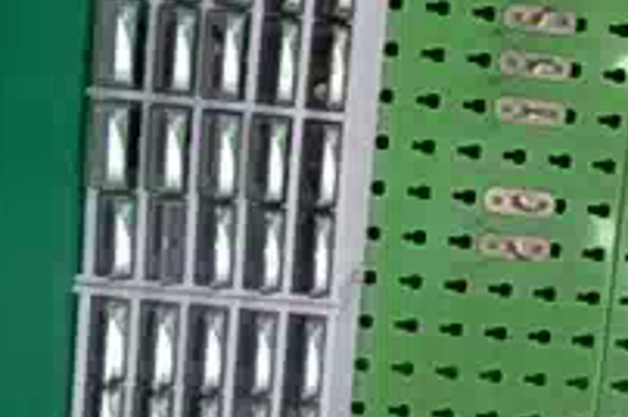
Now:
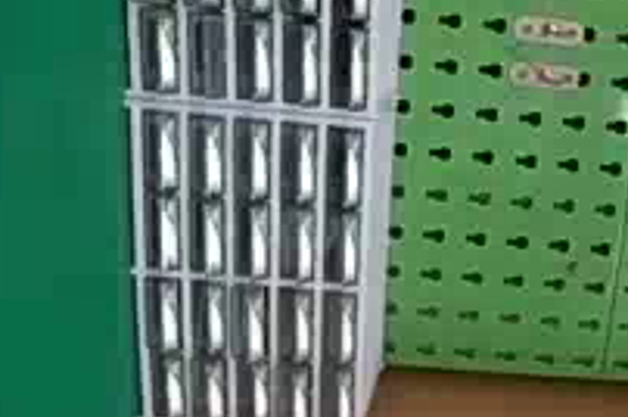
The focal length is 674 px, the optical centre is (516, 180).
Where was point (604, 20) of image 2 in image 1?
[575, 192]
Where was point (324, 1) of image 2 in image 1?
[291, 188]
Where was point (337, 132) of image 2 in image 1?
[298, 319]
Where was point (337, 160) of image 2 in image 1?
[297, 348]
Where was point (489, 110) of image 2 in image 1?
[458, 281]
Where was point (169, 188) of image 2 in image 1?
[114, 378]
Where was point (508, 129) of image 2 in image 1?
[477, 300]
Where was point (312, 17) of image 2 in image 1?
[277, 203]
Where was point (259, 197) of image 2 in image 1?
[211, 389]
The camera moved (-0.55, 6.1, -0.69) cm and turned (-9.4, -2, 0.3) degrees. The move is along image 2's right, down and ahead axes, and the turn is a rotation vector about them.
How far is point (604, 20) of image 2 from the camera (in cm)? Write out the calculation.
Same point in image 1: (575, 192)
Lens distortion: small
Corrected for the turn = (575, 192) rotated by (9.4, 2, -0.3) degrees = (599, 80)
Disparity in y = 80 − 20 = 60 px
Pixels from centre = 80 − 180 = -100 px
Depth = (focal length × move down − pixels from centre × move ahead) ÷ disparity = (674 × 6.1 − (-100) × (-0.69)) ÷ 60 = (4111.4 − 69) ÷ 60 = 4042.4 ÷ 60 = 67.4 cm
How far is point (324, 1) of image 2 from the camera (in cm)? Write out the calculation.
Same point in image 1: (291, 188)
Lens distortion: small
Corrected for the turn = (291, 188) rotated by (9.4, 2, -0.3) degrees = (314, 78)
Disparity in y = 78 − 1 = 77 px
Pixels from centre = 78 − 180 = -102 px
Depth = (focal length × move down − pixels from centre × move ahead) ÷ disparity = (674 × 6.1 − (-102) × (-0.69)) ÷ 77 = (4111.4 − 70.38) ÷ 77 = 4041.02 ÷ 77 = 52.5 cm
